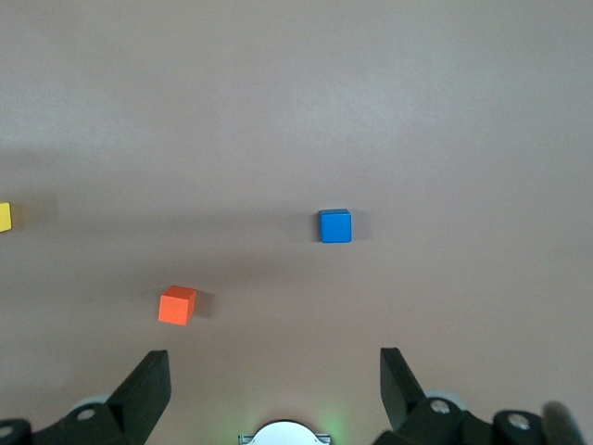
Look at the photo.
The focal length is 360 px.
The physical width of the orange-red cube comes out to 57 mm.
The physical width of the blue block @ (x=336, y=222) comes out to 50 mm.
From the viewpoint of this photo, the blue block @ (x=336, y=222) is 591 mm away.
